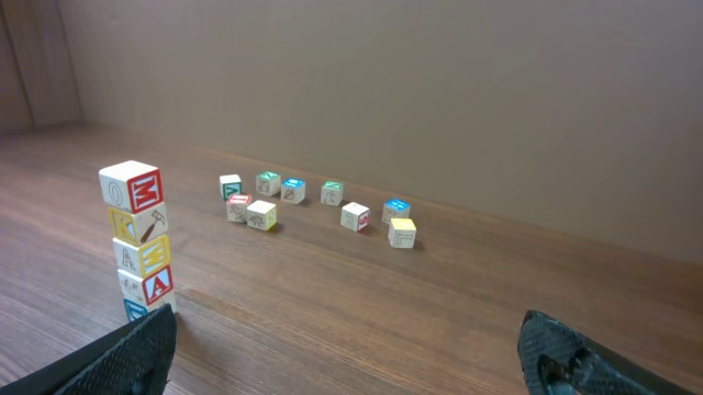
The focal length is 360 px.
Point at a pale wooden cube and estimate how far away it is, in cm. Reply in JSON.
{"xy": [261, 209], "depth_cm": 49.3}
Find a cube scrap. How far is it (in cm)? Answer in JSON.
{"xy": [333, 188], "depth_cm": 58.0}
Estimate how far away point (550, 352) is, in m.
0.081
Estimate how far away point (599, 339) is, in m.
0.362
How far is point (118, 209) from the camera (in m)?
0.277
